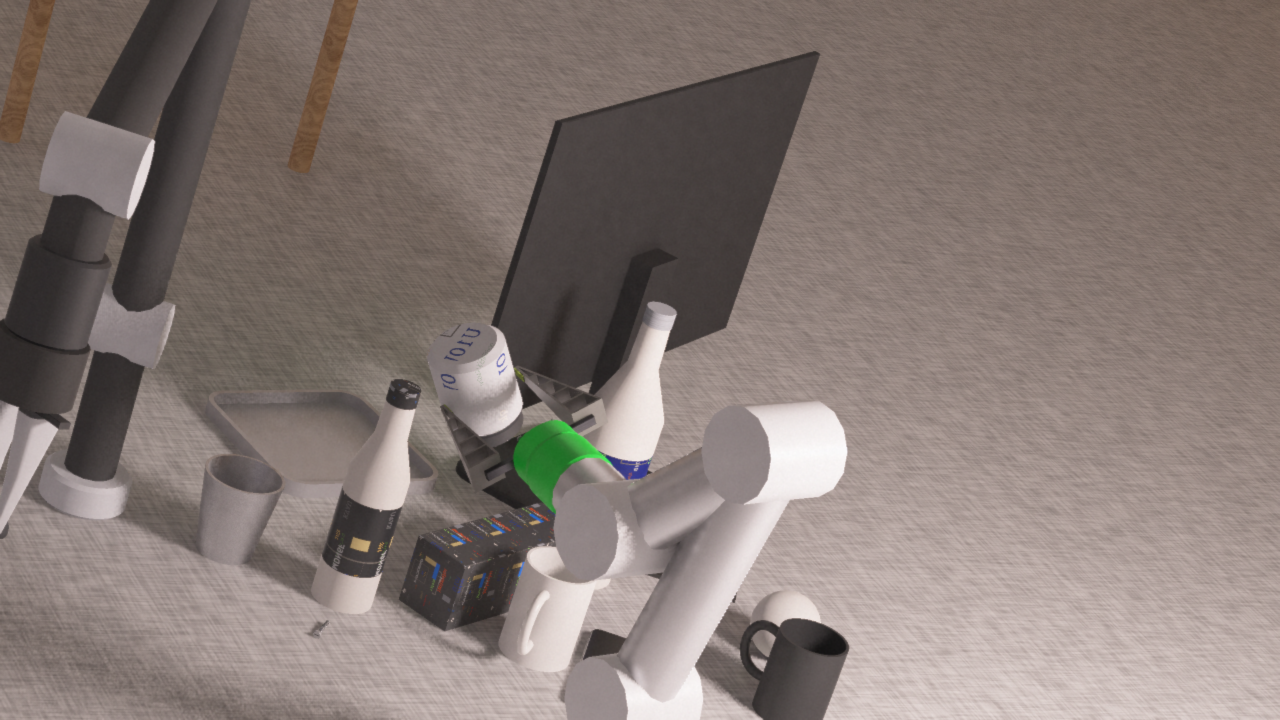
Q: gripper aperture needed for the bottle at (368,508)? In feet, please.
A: 0.2
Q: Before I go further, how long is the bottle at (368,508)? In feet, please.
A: 0.8
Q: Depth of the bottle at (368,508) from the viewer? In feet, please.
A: 10.7
